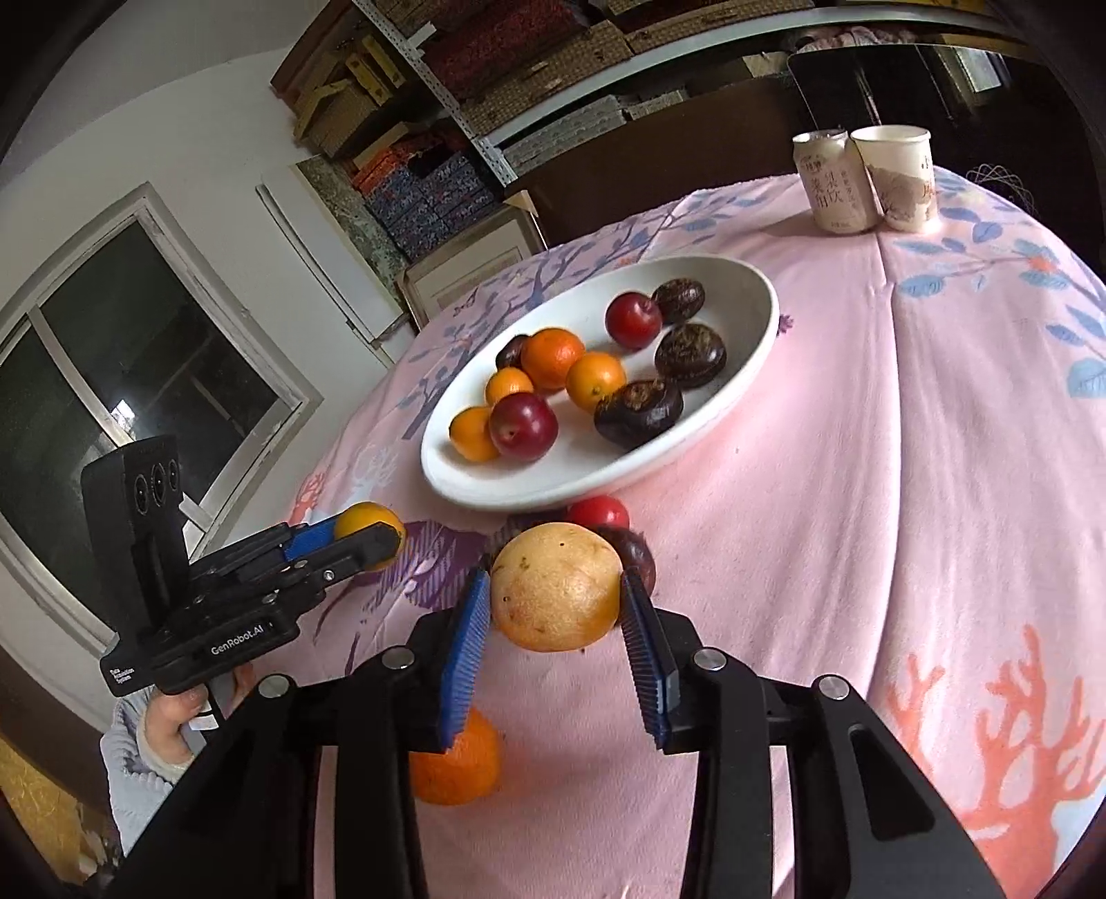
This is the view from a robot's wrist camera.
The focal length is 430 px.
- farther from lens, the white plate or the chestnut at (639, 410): white plate
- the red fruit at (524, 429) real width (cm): 4.0
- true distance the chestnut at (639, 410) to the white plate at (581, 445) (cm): 5.3
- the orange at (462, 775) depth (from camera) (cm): 12.2
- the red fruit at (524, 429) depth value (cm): 23.5
